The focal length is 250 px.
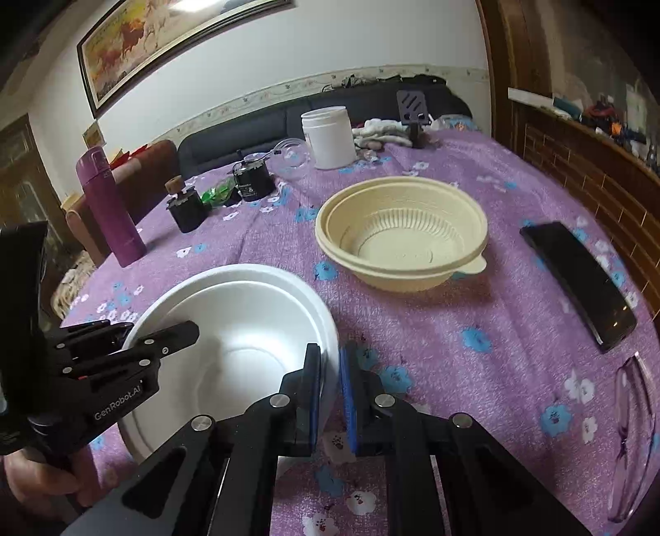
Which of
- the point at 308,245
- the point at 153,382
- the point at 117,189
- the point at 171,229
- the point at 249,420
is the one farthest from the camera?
the point at 171,229

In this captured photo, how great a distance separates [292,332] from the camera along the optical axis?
16.6cm

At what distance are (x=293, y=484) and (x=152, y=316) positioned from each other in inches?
5.85

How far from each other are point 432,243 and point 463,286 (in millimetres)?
61

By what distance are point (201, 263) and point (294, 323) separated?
0.196 meters

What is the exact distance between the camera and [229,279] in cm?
17.5

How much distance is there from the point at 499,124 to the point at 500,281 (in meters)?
1.550

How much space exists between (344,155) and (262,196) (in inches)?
6.33

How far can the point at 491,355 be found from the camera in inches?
5.53

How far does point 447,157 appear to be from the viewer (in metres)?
0.369

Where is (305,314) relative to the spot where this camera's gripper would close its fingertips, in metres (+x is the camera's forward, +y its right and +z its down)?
(0.025, -0.014, -0.018)

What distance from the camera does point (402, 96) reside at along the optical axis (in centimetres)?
38.2

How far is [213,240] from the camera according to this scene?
0.326m

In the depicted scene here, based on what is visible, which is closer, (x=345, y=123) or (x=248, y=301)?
(x=248, y=301)

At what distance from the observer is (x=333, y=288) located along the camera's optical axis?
208 millimetres

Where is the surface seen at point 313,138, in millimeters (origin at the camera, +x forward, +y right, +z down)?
(384, -22, -252)

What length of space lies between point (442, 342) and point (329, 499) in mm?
125

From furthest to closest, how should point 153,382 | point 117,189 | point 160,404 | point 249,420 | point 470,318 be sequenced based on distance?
point 117,189 → point 470,318 → point 160,404 → point 153,382 → point 249,420

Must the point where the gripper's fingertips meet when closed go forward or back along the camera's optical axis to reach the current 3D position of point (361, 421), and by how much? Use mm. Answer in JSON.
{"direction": "back", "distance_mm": 59}

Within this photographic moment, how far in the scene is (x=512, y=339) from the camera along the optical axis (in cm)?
14.2

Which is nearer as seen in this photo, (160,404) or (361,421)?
(361,421)

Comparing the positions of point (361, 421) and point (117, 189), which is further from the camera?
point (117, 189)

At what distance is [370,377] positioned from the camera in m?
0.093

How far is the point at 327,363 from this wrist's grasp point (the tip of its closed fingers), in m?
0.013

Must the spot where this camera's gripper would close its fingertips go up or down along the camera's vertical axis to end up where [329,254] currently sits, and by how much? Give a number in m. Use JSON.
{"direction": "up", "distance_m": 0.059}

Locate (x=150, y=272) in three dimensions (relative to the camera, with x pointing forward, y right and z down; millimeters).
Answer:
(318, -267, -18)

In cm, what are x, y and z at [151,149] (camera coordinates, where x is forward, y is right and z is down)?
(128.1, -123.5, -96.0)
